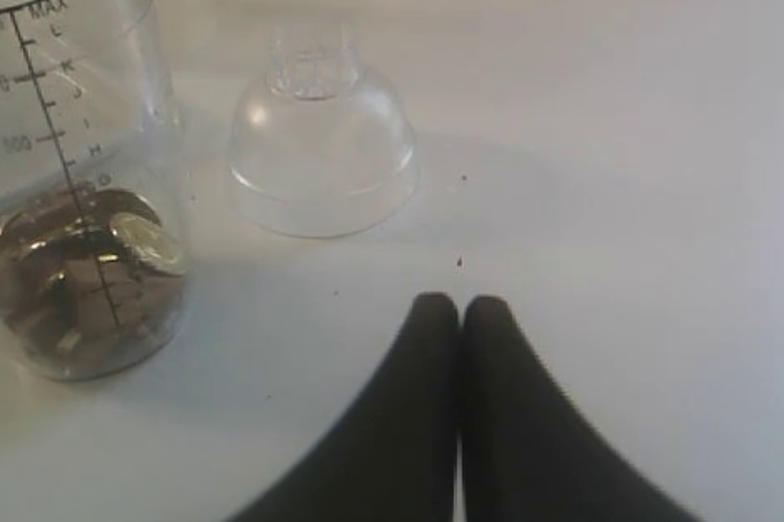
distance camera to the measuring cup at 75,152: 239 mm
left or right the measuring cup at 75,152: left
